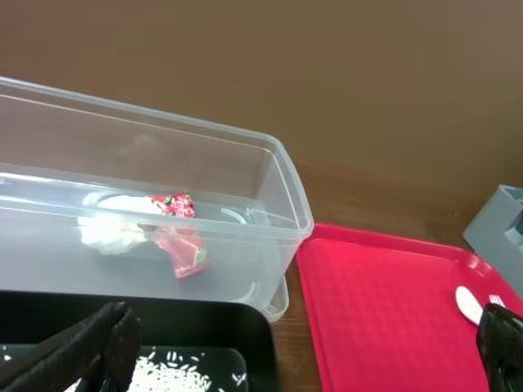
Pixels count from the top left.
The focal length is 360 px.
The gap between the jaw tips and the black tray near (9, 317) is about 0.23 meters.
